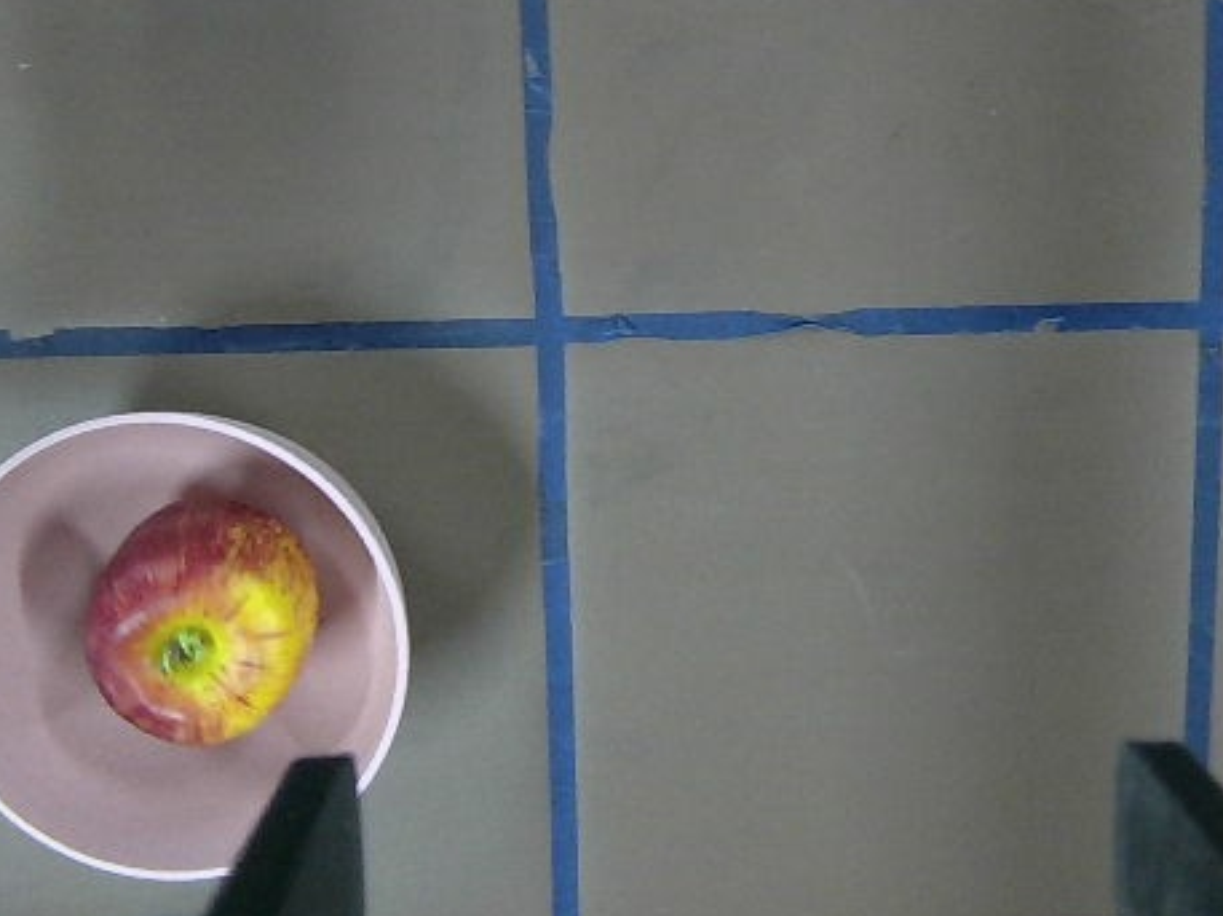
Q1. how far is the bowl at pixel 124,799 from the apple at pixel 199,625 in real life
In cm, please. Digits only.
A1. 7.5

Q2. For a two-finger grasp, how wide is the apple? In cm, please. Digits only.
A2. 7.1

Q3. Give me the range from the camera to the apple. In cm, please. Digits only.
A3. 38.9

